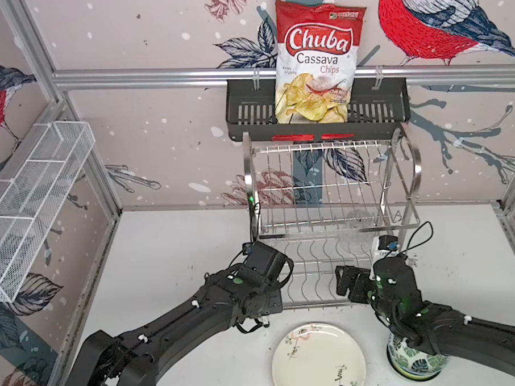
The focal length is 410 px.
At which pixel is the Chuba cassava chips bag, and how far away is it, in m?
(318, 46), 0.841 m
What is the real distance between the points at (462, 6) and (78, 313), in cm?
115.5
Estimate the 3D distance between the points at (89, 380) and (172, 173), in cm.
79.5
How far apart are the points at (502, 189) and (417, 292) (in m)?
0.705
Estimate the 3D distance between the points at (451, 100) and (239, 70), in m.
0.525
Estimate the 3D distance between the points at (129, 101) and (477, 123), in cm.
88.7
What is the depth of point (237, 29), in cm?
90.2
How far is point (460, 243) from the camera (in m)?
1.168
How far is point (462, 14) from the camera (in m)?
0.879
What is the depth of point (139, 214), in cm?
125.0
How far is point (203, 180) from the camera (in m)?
1.216
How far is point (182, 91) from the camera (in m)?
1.013
